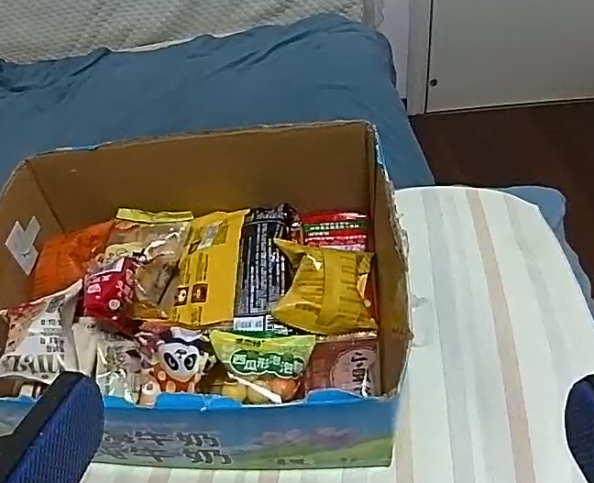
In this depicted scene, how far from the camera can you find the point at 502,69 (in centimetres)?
194.3

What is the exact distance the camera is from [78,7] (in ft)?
4.949

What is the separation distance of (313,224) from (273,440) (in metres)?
0.233

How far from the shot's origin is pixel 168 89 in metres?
1.394

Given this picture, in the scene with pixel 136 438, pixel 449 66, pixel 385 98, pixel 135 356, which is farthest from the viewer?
pixel 449 66

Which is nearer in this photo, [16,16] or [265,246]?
[265,246]

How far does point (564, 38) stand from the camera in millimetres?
1854

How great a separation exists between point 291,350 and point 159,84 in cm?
117.9

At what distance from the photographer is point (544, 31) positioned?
6.012 feet

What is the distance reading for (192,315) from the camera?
0.447 m

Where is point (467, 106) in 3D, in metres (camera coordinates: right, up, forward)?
(0.653, 0.514, 2.059)

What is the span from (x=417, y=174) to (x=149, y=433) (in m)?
0.870

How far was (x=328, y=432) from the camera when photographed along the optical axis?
32.7 cm

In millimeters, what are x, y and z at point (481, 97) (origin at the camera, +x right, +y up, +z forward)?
(702, 547, 2031)

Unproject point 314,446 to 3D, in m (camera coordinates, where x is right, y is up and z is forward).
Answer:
(0.010, -0.131, 0.344)

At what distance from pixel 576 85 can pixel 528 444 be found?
206.1 centimetres

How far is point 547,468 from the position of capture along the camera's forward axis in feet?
1.121

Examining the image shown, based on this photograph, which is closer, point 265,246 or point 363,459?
point 363,459

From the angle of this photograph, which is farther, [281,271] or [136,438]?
[281,271]

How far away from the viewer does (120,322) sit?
43.5 cm

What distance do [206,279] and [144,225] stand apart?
93 millimetres

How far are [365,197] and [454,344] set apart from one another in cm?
16.2

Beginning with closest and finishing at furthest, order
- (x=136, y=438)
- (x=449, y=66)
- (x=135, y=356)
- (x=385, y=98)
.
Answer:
(x=136, y=438) → (x=135, y=356) → (x=385, y=98) → (x=449, y=66)
